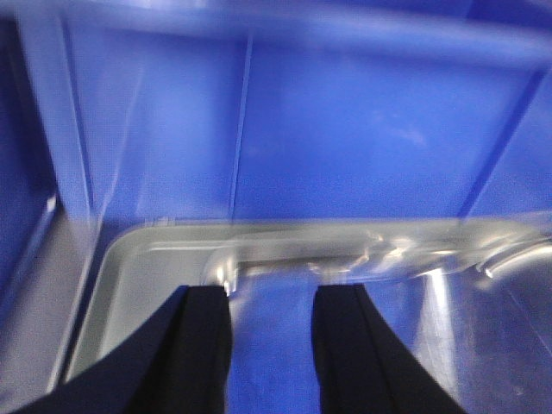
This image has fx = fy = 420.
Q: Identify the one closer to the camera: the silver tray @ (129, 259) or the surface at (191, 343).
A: surface at (191, 343)
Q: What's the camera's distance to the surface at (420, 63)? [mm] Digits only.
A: 258
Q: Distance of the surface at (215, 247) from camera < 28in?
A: Yes.
